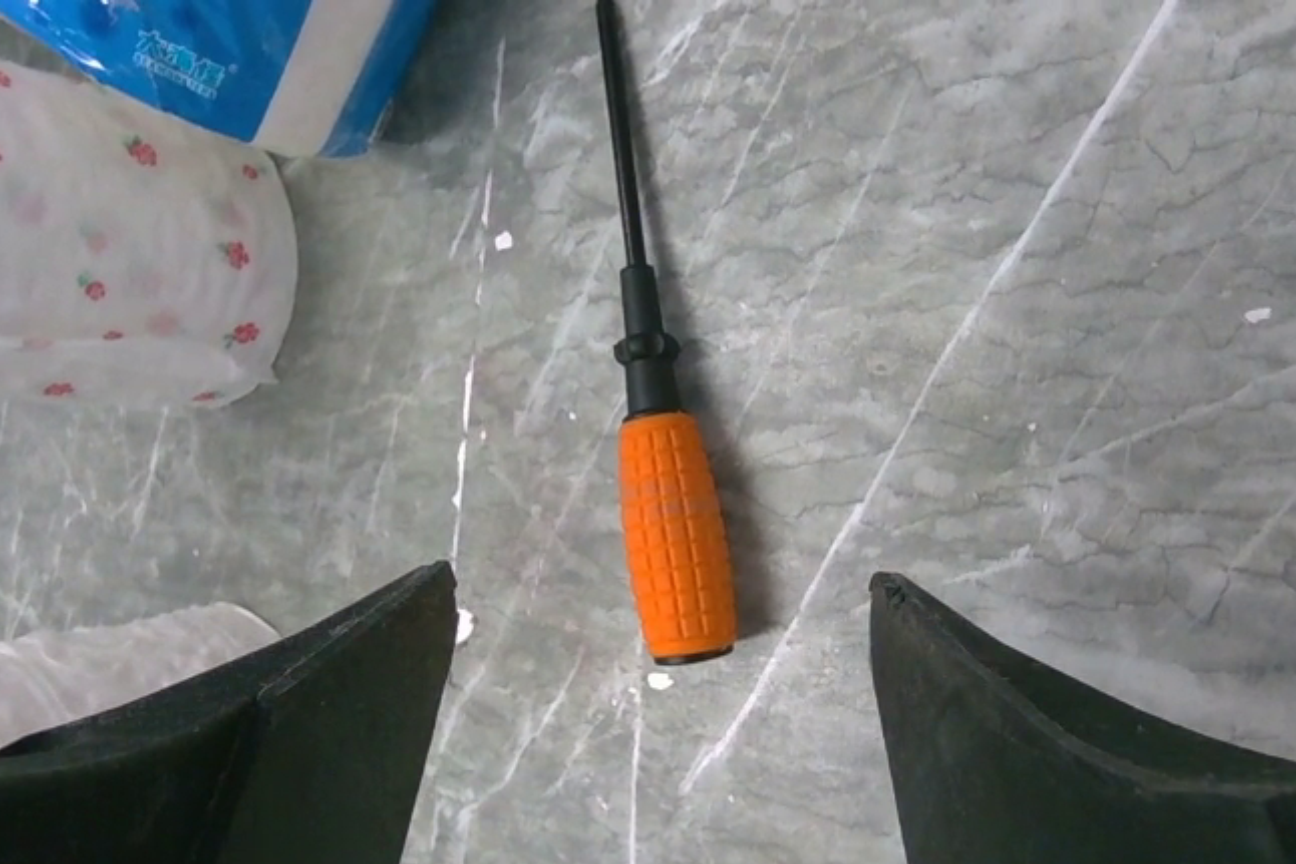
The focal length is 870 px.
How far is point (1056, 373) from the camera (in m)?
0.194
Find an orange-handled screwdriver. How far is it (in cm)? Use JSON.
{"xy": [671, 506], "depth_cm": 22.0}
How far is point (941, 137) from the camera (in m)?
0.203
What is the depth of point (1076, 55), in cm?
18.8
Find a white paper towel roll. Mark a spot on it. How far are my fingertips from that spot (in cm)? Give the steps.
Where the fingertips would meet: pixel (656, 586), depth: about 14.9 cm
White paper towel roll: pixel (63, 231), depth: about 25.6 cm
Ahead = object depth - fingertip depth = 25.6 - 14.9 = 10.7 cm
Right of the fingertips: about -18.1 cm
Down from the fingertips: about -9.2 cm
Straight-line distance = sqrt(ahead^2 + right^2 + down^2) = sqrt(10.7^2 + (-18.1)^2 + (-9.2)^2) = 23.0 cm
